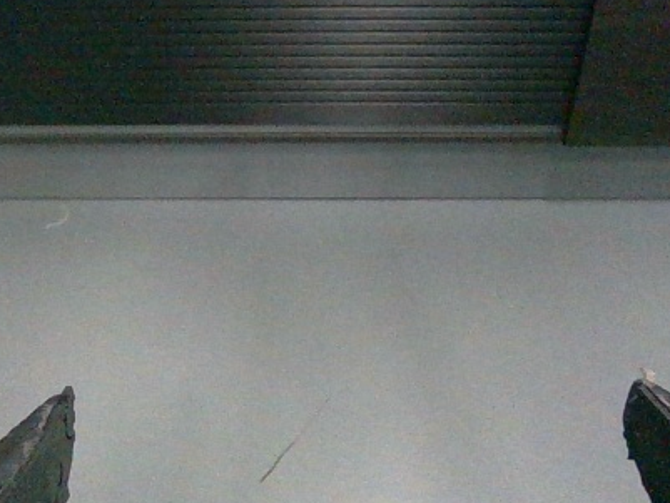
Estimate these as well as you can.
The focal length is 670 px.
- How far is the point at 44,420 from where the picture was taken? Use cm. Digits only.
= 8.8
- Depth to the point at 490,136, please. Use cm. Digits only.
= 137.2
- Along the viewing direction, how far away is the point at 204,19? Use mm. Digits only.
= 1235
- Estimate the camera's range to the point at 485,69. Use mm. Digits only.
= 1308
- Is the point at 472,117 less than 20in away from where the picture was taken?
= Nope.
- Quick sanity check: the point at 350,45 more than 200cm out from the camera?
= Nope.
